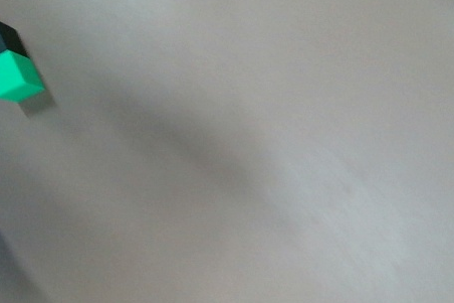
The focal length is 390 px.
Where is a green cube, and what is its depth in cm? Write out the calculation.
Pixel: (10, 74)
Edges: (0, 53), (23, 99)
Size in pixels = √((23 - 0)² + (99 - 53)²) = 51 px
Real size ≈ 4.8 cm
Depth = focal length × real size / size in pixels = 390 × 4.8 / 51 = 36.7 cm
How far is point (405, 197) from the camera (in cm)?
40.7
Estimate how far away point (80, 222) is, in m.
0.418
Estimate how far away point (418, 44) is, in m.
0.395
